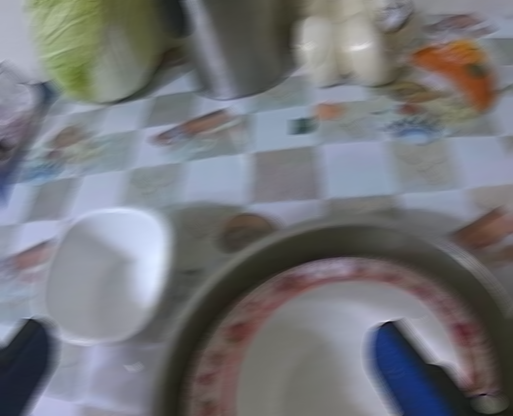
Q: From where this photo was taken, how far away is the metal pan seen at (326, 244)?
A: approximately 25.4 cm
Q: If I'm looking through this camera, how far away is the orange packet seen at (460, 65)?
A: approximately 35.0 cm
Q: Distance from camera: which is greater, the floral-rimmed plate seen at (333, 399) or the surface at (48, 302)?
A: the surface at (48, 302)
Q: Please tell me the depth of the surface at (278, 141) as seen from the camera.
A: approximately 37.9 cm
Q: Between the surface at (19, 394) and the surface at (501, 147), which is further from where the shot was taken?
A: the surface at (501, 147)
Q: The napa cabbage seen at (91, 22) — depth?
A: approximately 35.2 cm
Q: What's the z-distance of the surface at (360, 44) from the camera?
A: approximately 35.9 cm
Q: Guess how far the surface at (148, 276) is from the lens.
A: approximately 31.7 cm
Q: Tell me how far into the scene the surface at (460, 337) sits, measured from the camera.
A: approximately 20.0 cm
